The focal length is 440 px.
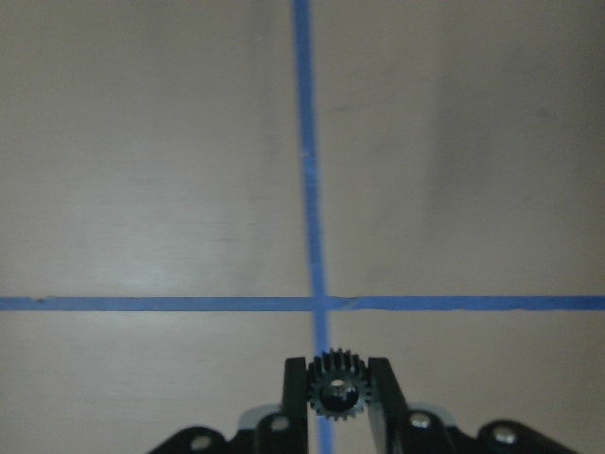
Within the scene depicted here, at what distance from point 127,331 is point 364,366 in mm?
196

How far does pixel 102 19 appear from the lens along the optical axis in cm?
23.0

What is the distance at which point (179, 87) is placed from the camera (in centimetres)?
23.8

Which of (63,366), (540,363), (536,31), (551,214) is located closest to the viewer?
(536,31)

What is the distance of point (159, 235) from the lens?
0.26 meters

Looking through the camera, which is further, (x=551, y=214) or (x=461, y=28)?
(x=551, y=214)

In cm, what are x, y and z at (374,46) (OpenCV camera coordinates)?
(3.5, -9.2, 22.6)

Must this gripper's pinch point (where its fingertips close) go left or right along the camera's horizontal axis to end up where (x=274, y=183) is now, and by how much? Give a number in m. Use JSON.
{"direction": "left", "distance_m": 0.030}

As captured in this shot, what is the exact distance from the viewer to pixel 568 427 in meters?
0.28

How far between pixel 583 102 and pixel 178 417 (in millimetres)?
315

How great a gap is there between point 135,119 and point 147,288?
0.338 feet

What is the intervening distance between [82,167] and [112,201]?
0.083ft

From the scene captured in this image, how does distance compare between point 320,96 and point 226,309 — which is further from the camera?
point 226,309

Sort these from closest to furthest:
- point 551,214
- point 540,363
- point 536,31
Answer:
1. point 536,31
2. point 551,214
3. point 540,363

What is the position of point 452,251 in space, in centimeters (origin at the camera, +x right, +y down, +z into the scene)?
(8.4, 1.6, 25.5)

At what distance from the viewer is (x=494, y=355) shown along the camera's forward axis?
0.895 feet

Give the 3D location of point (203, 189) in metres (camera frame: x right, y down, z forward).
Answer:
(-0.061, -0.020, 0.254)

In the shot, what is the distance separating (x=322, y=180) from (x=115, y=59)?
0.427 ft

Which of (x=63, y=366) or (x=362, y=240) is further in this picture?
(x=63, y=366)

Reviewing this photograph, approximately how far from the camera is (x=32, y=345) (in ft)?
0.96

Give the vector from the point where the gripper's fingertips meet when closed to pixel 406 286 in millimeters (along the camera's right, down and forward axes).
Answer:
(48, -23, 104)

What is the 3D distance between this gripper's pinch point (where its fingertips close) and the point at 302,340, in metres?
0.12

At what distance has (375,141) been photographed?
9.45 inches

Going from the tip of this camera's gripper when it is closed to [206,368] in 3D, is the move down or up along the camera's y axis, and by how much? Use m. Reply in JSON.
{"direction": "down", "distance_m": 0.035}

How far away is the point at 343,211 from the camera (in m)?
0.25

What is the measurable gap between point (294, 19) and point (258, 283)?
15.0cm

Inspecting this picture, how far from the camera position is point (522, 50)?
22.2 centimetres
